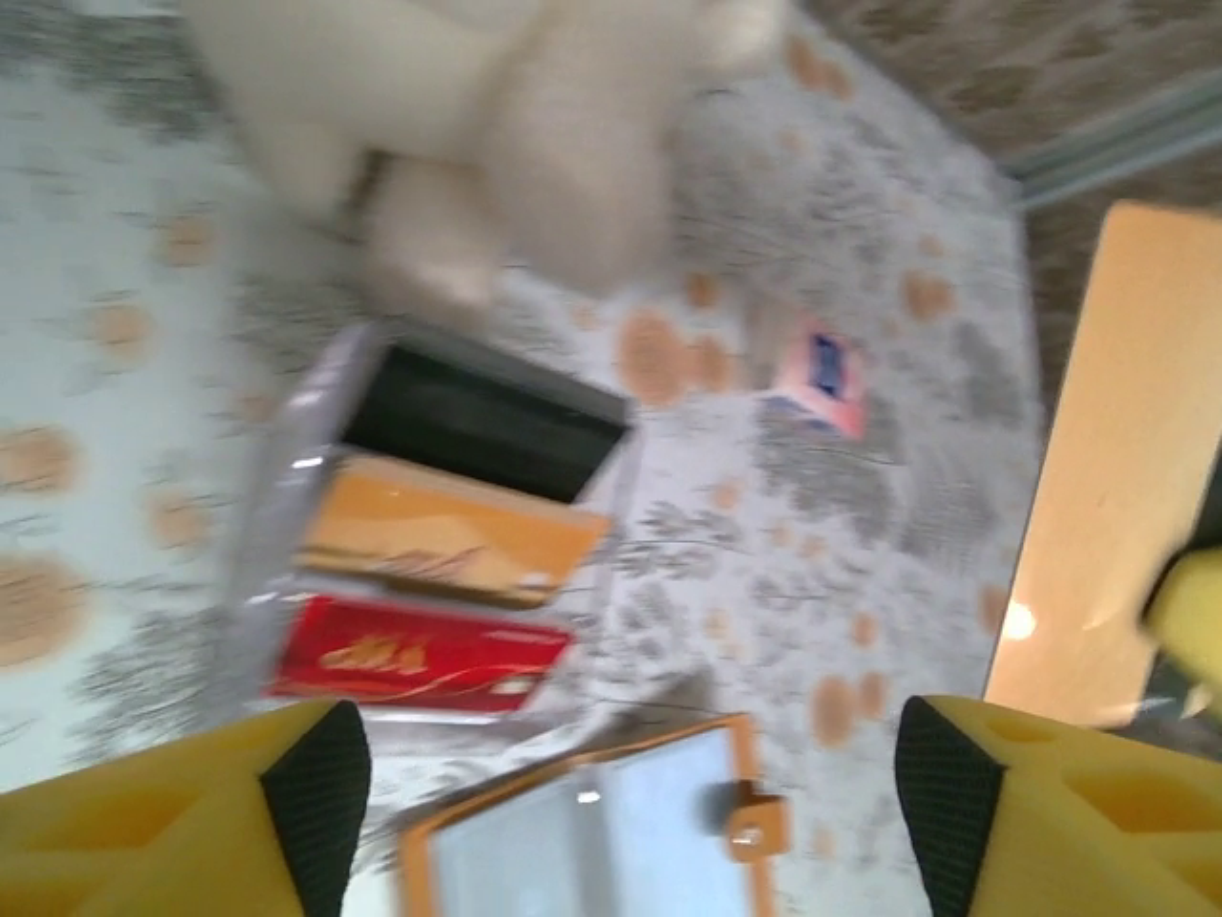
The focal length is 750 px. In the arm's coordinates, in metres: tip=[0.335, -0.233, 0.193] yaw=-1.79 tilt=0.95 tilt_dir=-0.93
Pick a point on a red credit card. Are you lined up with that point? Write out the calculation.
Red credit card: pixel (396, 654)
Spot straight below the gripper: (255, 675)
Gap right in the image ≈ 0.035 m
Gap up in the image ≈ 0.005 m
Image right, in the arm's axes = (cos(yaw), sin(yaw)) = (cos(-1.79), sin(-1.79)) = (-0.217, -0.976)
Image up, in the arm's axes = (-sin(yaw), cos(yaw)) = (0.976, -0.217)
Move = gap right × image right + gap up × image up = 0.035 × (-0.217, -0.976) + 0.005 × (0.976, -0.217) = (-0.003, -0.035) m
Goal = tip + move = (0.335, -0.233) + (-0.003, -0.035) = (0.332, -0.268) m
Distance to move = √((-0.003)² + (-0.035)²) = 0.035 m
Lined up (within 0.02 m)? 0.035 ≥ 0.02, so no
